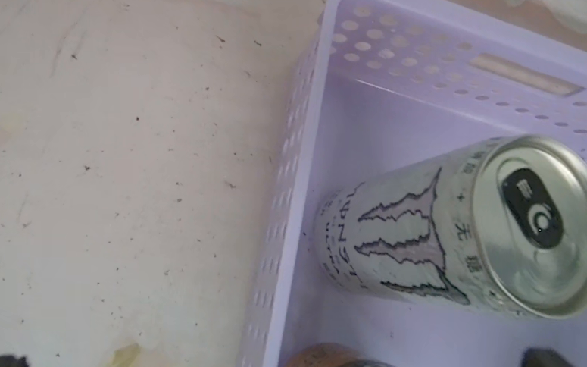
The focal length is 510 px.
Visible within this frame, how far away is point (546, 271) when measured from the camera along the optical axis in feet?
0.562

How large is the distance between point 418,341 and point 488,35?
6.54 inches

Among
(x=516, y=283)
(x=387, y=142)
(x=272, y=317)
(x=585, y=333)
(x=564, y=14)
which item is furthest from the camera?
(x=564, y=14)

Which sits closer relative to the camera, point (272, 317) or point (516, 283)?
point (516, 283)

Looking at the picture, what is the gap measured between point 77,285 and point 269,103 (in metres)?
0.138

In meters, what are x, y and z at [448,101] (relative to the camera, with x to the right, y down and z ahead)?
(0.100, -0.052, 0.332)

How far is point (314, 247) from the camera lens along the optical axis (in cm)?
30.0

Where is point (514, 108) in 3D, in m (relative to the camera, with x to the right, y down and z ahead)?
(0.140, -0.047, 0.327)

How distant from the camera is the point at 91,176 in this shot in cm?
26.9

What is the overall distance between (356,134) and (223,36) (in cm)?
9.9

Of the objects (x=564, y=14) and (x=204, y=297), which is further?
(x=564, y=14)

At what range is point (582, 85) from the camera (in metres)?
0.285

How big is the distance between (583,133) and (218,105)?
24.1 cm

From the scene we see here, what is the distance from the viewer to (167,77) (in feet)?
0.942

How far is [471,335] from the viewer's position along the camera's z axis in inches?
12.76

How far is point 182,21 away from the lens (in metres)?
0.293

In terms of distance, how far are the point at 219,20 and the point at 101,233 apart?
5.23 inches

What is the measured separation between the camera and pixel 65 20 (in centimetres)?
27.3

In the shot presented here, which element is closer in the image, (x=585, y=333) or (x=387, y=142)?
(x=387, y=142)

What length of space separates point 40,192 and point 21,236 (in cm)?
2.1

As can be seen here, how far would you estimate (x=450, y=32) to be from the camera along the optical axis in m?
0.257

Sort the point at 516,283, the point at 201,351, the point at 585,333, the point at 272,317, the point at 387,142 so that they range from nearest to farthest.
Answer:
1. the point at 516,283
2. the point at 272,317
3. the point at 201,351
4. the point at 387,142
5. the point at 585,333

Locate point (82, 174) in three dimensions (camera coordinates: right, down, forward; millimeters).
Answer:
(-112, -6, 268)
